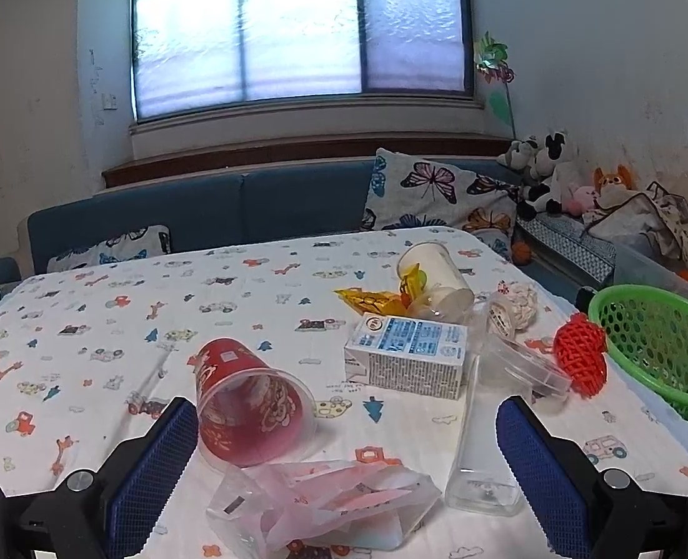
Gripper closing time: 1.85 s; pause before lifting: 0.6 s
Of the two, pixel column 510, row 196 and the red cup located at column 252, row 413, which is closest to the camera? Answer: the red cup located at column 252, row 413
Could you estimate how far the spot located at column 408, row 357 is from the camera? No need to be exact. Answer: 0.3 metres
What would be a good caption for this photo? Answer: Assorted packaging and small objects lie on a patterned white cloth in front of a blue sofa.
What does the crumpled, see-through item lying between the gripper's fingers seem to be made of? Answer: Thin plastic
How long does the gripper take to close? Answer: The gripper takes 1.85 s to close.
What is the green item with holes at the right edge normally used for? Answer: Holding or carrying things
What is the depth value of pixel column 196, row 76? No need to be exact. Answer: 1.9 metres
